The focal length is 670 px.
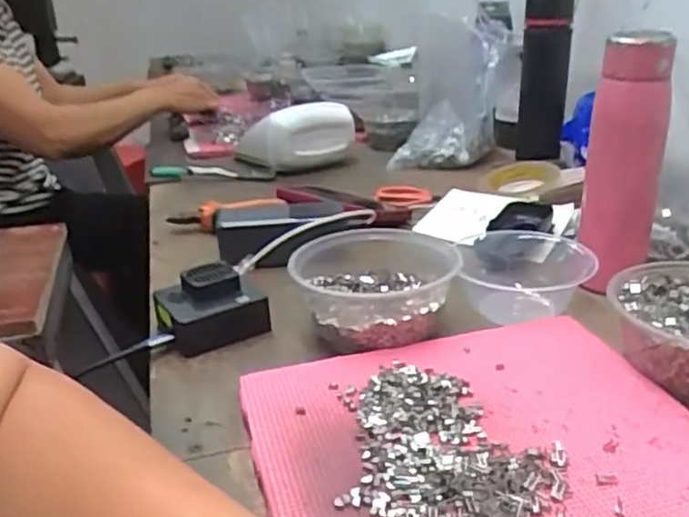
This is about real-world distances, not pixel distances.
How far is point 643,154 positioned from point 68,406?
487 mm

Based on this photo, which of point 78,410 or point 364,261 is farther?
point 364,261

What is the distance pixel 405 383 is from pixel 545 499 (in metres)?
0.125

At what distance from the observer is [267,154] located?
102.4cm

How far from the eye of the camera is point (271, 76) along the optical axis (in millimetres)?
1636

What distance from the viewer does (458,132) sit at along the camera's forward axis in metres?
1.024

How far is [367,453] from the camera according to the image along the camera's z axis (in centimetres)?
39.2

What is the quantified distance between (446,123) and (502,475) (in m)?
0.767

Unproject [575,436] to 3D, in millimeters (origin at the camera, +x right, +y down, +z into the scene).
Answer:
(141, 108, 399)

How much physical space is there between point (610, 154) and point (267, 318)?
336 mm

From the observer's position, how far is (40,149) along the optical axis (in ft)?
3.715

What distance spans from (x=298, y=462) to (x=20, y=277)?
1.737ft

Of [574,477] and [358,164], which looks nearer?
[574,477]

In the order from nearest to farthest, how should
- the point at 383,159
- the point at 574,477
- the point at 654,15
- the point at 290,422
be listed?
the point at 574,477
the point at 290,422
the point at 654,15
the point at 383,159

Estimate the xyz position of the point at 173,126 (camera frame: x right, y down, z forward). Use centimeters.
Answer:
(-31.8, -24.5, 128.2)

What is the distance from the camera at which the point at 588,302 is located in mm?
609

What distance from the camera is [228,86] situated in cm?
163.7

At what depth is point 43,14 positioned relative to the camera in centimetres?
160.5

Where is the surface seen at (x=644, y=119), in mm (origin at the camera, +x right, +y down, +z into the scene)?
(247, -114, 547)

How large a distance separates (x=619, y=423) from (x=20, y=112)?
1.010 meters

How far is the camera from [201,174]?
1.005 metres

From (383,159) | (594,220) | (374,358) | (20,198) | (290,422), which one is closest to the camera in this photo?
(290,422)

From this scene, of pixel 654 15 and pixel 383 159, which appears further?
pixel 383 159
